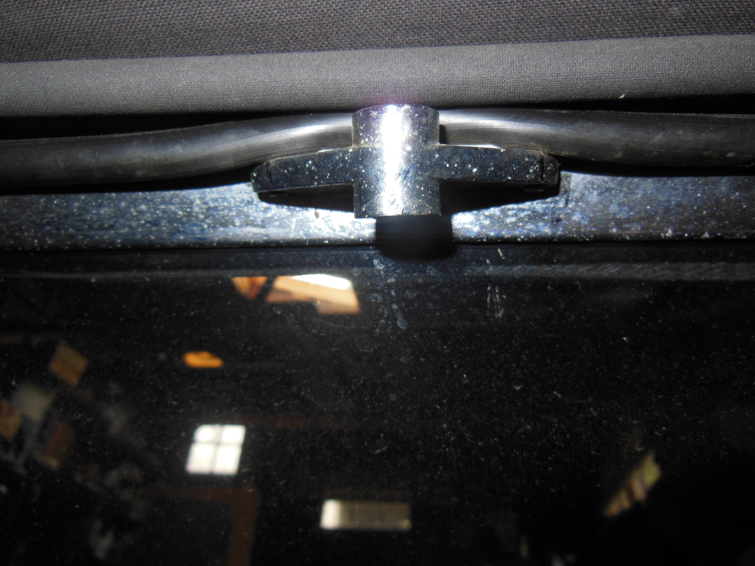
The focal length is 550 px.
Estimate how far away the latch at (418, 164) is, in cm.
12.2
